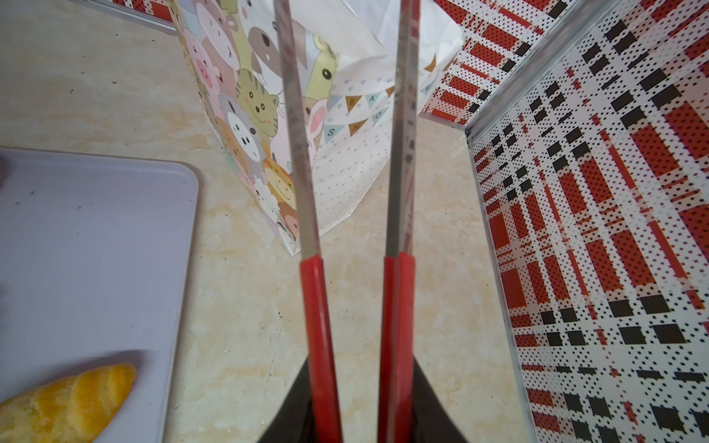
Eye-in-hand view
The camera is 34.0 centimeters above the table.
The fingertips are 23.8 centimeters off the table.
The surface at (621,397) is 8.7 centimeters above the table.
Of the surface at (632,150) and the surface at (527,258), the surface at (527,258) is lower.
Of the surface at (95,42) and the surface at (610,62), the surface at (610,62) is higher.
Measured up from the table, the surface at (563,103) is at 16.2 centimeters.
